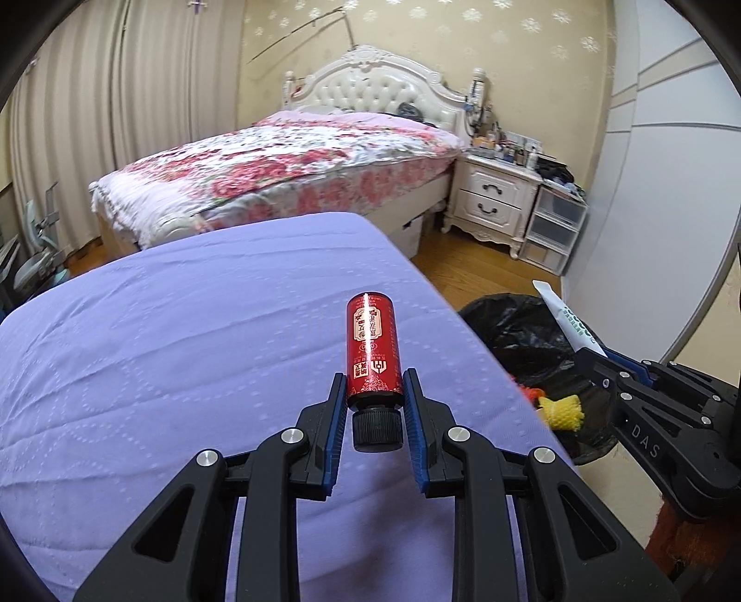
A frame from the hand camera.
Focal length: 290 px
**Suppose a sound pulse were emitted from the camera. Which would it hit sooner, the tube located at <568, 320> or the small red bottle located at <373, 348>?**
the small red bottle

**Relative to the small red bottle located at <373, 348>, does the tube located at <568, 320> belong to the background or the foreground of the shot?**
the background

**From this camera angle, which side of the small red bottle located at <373, 348> should you avoid searching to find the tube located at <568, 320>: right or left?**
left

**Between saying the bin located at <514, 324> is on the photo's right and saying it is on the photo's left, which is the mistake, the second or the first?**
the second

**In the camera's image, would moving the small red bottle located at <373, 348> straight to the left head it toward the tube located at <568, 320>?**
no

